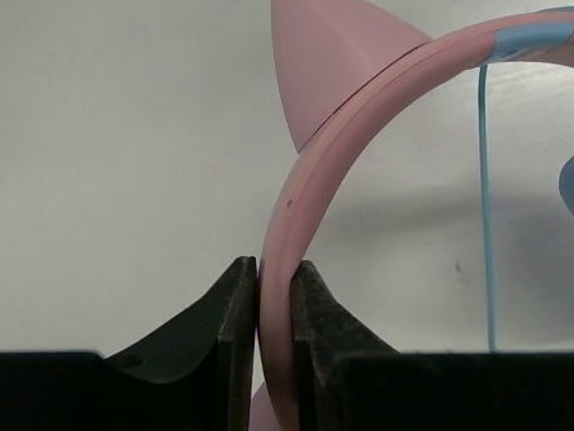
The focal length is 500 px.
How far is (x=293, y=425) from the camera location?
12.7 cm

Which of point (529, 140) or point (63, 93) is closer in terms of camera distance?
point (529, 140)

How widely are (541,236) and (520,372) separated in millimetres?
262

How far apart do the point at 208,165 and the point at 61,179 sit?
0.400 feet

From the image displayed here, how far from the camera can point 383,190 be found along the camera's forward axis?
0.959 feet

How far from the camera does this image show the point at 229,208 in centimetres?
32.4

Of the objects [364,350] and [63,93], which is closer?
[364,350]

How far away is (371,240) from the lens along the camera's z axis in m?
0.294

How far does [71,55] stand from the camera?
0.366m

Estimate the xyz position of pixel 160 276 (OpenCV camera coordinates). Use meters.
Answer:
(-0.087, 0.042, 0.341)

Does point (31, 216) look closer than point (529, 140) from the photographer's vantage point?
No

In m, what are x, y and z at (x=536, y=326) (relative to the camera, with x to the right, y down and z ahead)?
(0.135, 0.060, 0.265)

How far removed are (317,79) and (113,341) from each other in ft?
0.916

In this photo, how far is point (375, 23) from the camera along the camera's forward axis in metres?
0.142

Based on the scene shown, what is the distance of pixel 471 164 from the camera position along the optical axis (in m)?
0.276

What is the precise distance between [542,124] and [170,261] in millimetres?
243

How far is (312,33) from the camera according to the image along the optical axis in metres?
0.144

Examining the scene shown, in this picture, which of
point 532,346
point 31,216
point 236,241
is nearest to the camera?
point 532,346

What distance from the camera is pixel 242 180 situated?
32.1 centimetres

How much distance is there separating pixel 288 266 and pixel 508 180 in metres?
0.189

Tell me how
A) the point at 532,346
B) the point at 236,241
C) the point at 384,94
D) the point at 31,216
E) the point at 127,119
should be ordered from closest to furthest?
the point at 384,94
the point at 532,346
the point at 236,241
the point at 127,119
the point at 31,216

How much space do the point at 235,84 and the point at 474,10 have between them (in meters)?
0.150

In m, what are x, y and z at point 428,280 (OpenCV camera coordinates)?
(0.082, 0.037, 0.284)
